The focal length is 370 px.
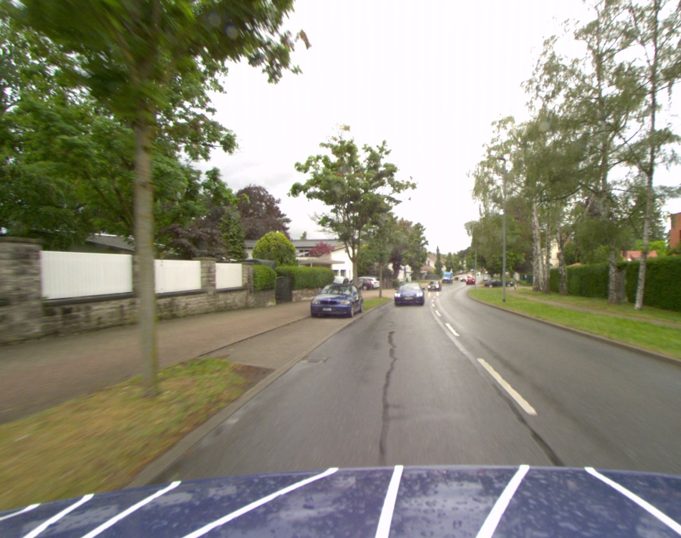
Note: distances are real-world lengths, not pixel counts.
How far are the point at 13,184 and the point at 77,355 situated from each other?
2300 centimetres

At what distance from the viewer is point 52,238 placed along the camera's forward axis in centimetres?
2729

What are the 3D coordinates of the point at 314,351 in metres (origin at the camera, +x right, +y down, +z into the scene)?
(-0.54, 1.94, 8.87)

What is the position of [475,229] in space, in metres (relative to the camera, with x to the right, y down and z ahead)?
(14.61, -4.22, 38.06)

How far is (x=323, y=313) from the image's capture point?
15.1 m

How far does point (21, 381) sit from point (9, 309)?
105 inches

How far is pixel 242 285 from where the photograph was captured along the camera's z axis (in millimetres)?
18318

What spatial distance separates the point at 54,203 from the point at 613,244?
33.2 m

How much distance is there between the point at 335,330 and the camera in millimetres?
12191

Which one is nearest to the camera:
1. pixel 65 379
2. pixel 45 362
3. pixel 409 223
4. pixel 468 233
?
pixel 65 379

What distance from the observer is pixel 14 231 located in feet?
79.7

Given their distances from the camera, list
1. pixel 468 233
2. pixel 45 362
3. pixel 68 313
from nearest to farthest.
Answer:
pixel 45 362 → pixel 68 313 → pixel 468 233

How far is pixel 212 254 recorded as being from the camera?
17937 millimetres

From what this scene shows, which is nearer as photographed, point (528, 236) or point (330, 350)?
point (330, 350)

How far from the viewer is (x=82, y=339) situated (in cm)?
972

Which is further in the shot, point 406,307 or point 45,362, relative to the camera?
point 406,307

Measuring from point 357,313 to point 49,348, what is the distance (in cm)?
1166

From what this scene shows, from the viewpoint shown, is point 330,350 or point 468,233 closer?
point 330,350

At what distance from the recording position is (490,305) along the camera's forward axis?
2063 cm

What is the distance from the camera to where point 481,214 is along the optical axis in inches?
1547

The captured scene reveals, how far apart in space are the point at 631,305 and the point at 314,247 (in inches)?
1429

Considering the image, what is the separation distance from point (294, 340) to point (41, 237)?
2879 cm

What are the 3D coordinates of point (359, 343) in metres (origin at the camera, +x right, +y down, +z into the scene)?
(0.57, 1.98, 9.78)
